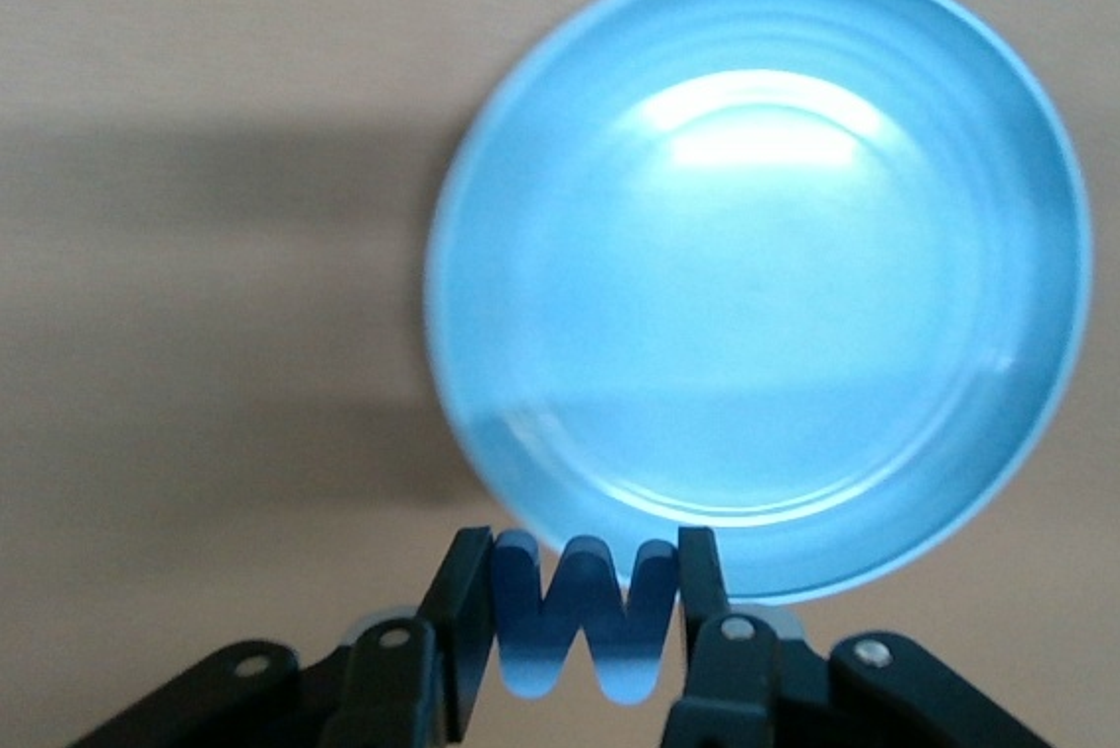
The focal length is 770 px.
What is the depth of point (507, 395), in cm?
23.2
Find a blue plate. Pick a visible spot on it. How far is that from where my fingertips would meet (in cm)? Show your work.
Where the fingertips would meet: at (584, 563), depth: about 16.4 cm
Blue plate: at (760, 273), depth: about 24.0 cm
Ahead = object depth - fingertip depth = 24.0 - 16.4 = 7.6 cm
Right of the fingertips: about 5.0 cm
Down from the fingertips: about -6.4 cm
Distance = sqrt(ahead^2 + right^2 + down^2) = sqrt(7.6^2 + 5.0^2 + (-6.4)^2) = 11.1 cm
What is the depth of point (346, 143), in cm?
22.4
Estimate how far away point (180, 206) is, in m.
0.222
